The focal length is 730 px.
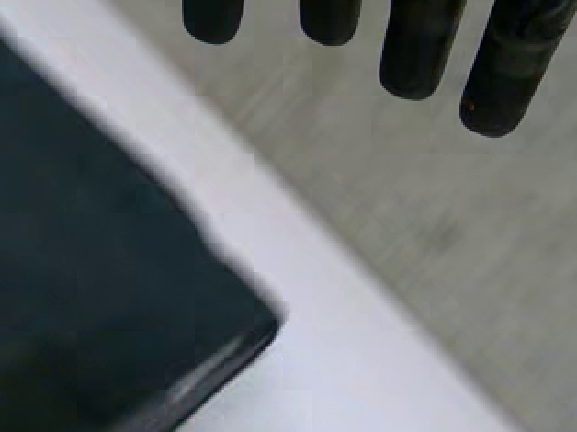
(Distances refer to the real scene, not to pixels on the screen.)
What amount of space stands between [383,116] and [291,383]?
290 millimetres

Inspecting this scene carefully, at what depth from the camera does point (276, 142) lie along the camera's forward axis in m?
0.689

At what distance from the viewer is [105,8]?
734 mm

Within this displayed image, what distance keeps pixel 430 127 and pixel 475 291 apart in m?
0.141

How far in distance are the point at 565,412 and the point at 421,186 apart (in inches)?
8.54

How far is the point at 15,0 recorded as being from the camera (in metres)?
0.627

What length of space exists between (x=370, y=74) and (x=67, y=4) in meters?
0.292

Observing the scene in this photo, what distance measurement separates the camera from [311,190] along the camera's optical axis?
678 millimetres

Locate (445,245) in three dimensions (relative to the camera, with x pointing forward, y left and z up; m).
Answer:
(0.633, -0.130, -0.026)

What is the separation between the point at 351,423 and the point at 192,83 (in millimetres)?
398

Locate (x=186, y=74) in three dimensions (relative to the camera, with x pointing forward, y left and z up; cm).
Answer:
(72.1, 10.1, 13.8)

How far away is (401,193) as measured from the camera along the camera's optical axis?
645 mm

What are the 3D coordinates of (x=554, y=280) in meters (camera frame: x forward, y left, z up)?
(0.601, -0.207, -0.052)

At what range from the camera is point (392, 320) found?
0.621 metres

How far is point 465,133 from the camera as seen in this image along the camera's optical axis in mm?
622

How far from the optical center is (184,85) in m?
0.711

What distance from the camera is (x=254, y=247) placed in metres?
0.552

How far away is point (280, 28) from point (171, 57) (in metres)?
0.117
